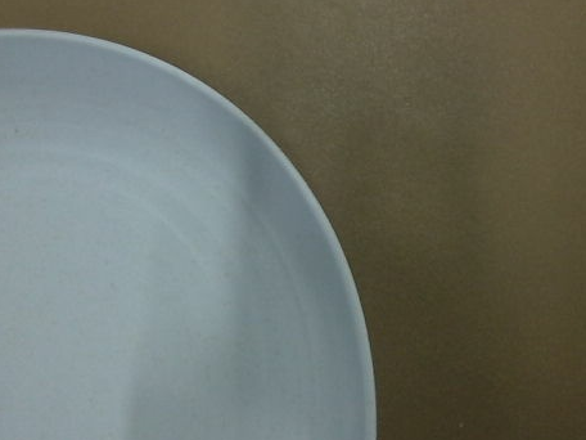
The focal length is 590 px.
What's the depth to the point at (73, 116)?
I'd estimate 199 millimeters.
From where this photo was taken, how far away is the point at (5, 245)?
Around 204 millimeters.
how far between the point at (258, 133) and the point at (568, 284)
About 110 millimeters.
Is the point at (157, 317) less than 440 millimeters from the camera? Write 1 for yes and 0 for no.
1
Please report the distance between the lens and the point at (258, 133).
I'd estimate 184 millimeters.
